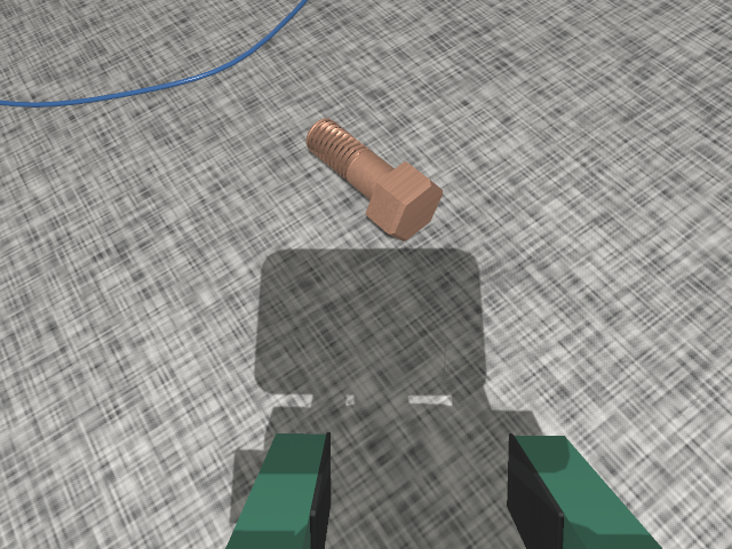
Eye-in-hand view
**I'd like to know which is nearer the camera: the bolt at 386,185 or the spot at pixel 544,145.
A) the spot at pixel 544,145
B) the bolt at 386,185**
B)

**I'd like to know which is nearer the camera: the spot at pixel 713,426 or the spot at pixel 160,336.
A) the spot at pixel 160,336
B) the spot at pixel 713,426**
B)

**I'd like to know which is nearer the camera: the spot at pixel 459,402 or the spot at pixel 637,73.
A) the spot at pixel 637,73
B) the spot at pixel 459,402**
B)

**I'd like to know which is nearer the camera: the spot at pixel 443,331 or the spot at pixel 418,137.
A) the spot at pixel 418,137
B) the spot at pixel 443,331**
B)

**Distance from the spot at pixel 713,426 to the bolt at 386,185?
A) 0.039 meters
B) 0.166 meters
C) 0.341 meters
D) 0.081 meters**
B)

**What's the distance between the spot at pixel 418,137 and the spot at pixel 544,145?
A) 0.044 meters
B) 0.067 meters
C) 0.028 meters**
B)

